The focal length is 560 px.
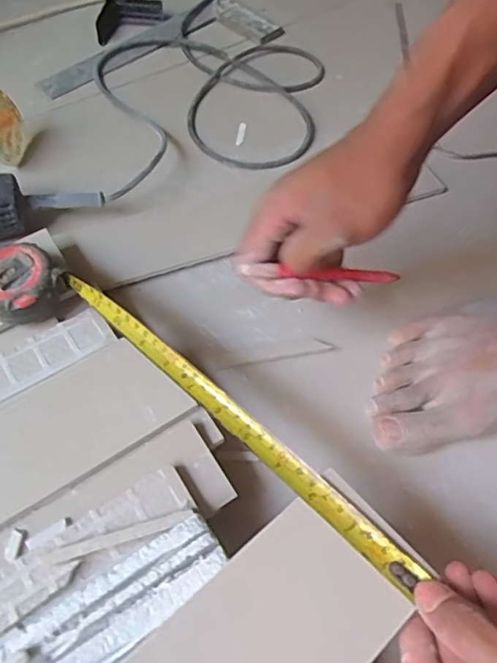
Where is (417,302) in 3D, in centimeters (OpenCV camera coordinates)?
(14.8, -2.6, 50.5)

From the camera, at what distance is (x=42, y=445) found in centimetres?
36.7

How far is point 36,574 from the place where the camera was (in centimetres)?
31.7

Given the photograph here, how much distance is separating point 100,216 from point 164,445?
0.25 m

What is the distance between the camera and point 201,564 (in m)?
0.31

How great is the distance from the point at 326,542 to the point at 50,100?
55.6cm

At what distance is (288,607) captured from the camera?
0.30m

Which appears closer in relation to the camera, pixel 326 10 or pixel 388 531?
pixel 388 531

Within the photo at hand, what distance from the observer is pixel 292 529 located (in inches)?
12.49

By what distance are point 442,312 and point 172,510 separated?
11.09 inches

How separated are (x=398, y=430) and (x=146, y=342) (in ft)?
0.63

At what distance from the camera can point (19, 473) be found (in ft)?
1.16

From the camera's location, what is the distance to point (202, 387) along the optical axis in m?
0.36

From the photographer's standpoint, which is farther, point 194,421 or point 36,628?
point 194,421

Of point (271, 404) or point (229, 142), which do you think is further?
point (229, 142)

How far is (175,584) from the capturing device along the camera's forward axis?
1.001ft

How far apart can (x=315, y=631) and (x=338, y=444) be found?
15.6 cm

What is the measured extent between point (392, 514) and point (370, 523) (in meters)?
0.09

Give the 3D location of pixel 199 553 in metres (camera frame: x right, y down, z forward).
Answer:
(-0.028, 0.123, 0.315)

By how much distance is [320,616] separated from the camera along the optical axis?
295 millimetres

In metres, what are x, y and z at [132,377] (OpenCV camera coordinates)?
(-0.084, 0.032, 0.397)

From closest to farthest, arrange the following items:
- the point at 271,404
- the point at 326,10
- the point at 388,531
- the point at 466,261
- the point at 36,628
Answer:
the point at 36,628, the point at 388,531, the point at 271,404, the point at 466,261, the point at 326,10

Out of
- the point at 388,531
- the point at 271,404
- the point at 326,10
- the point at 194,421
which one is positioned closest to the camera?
the point at 388,531
